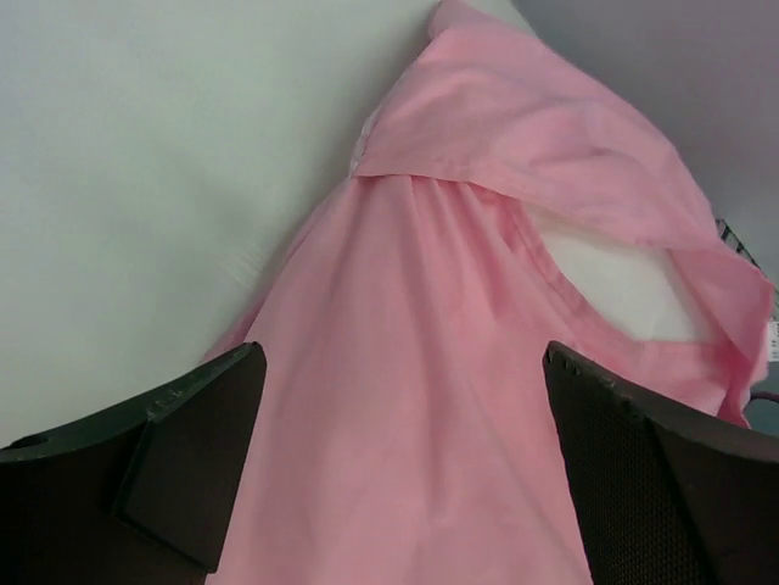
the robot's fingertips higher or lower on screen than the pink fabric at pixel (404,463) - higher
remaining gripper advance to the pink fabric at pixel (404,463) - 0.5 inches
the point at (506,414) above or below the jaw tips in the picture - below
